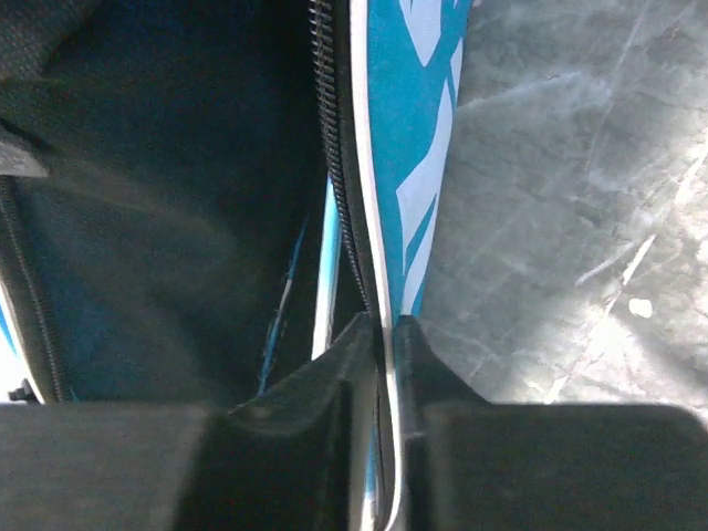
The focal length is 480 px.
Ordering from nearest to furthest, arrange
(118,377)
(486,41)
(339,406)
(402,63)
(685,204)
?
(339,406)
(402,63)
(685,204)
(486,41)
(118,377)

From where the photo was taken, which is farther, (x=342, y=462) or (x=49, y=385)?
(x=49, y=385)

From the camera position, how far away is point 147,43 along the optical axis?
0.455ft

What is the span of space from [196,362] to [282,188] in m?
0.085

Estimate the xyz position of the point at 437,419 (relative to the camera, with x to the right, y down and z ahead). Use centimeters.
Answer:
(0.7, 1.2, 3.8)

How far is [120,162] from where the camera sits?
14.8 centimetres

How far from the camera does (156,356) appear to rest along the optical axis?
206 mm

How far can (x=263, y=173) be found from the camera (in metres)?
0.195

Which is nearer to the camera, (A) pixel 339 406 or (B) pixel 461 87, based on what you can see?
(A) pixel 339 406

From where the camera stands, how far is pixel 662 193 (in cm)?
13.5

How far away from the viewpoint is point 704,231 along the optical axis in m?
0.127

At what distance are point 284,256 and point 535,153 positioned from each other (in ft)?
0.383

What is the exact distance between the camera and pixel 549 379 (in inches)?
6.94

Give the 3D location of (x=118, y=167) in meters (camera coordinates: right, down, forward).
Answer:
(-0.069, -0.029, 0.149)

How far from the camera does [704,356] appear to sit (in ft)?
0.432

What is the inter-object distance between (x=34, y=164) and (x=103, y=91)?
26mm

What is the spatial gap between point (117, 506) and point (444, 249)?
19.1 centimetres

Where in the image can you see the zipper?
(334, 155)
